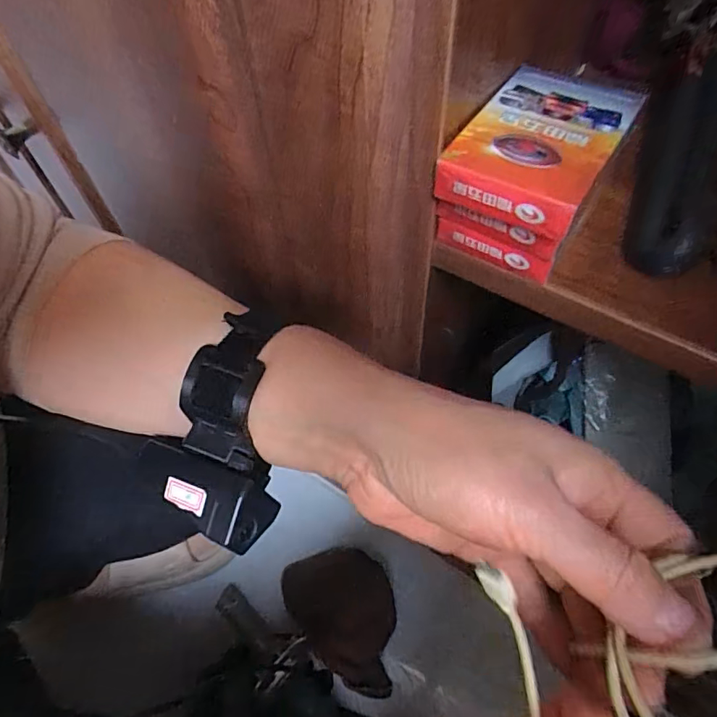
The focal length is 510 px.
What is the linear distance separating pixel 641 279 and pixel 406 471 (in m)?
0.150

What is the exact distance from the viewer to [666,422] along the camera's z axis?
0.445m

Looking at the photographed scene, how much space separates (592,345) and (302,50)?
35.0 centimetres

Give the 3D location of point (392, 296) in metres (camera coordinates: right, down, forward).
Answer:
(0.020, -0.035, 0.289)

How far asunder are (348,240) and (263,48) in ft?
0.295

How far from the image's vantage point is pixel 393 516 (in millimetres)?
217

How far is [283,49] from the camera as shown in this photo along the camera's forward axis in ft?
0.631

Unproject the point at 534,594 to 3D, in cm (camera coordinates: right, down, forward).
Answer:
(8.1, 10.9, 23.4)

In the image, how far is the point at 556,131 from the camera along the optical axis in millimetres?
217

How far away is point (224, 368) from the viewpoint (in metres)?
0.227

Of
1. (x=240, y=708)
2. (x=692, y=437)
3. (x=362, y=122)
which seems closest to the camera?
(x=362, y=122)

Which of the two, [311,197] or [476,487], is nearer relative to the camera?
[476,487]

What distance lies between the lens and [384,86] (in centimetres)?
18.0

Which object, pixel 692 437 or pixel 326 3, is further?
pixel 692 437

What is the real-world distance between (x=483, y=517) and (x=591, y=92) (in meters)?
0.198

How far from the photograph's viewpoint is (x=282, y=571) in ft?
2.082

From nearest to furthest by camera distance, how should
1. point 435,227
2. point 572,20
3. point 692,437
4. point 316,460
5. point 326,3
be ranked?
point 326,3, point 316,460, point 435,227, point 572,20, point 692,437

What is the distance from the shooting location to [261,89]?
217 millimetres

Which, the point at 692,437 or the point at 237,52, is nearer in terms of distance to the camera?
the point at 237,52

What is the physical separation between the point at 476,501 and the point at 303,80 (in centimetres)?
17.0

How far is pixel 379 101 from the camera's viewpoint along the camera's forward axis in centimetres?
18.5

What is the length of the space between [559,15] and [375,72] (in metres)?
0.234

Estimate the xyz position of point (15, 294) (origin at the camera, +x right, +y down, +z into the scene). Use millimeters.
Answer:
(-180, -34, 266)
